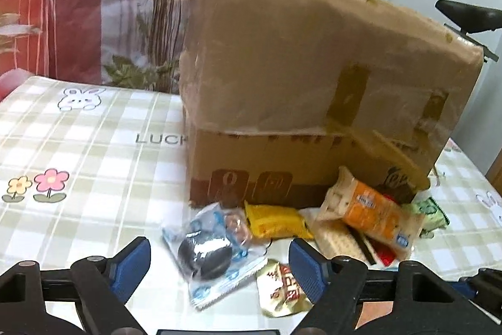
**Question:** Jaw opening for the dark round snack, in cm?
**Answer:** Around 4.5 cm, I'd say.

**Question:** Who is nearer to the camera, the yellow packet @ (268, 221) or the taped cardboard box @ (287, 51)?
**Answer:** That would be the taped cardboard box.

